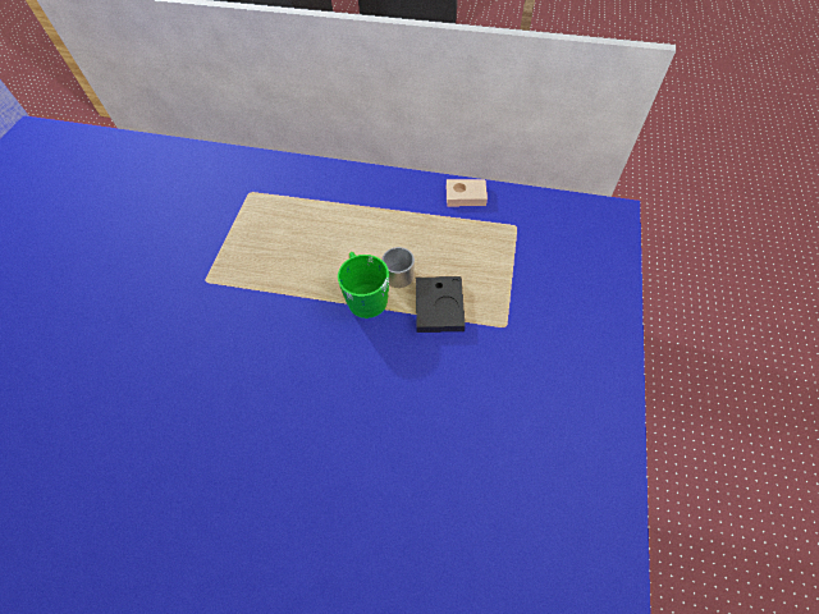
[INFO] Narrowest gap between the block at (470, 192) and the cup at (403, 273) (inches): 6.5
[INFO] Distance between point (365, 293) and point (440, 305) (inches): 5.3
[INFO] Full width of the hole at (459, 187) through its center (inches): 1.0
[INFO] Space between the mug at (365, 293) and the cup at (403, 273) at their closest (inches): 0.3
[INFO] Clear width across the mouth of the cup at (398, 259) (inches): 2.0
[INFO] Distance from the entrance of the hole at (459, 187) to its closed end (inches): 0.6
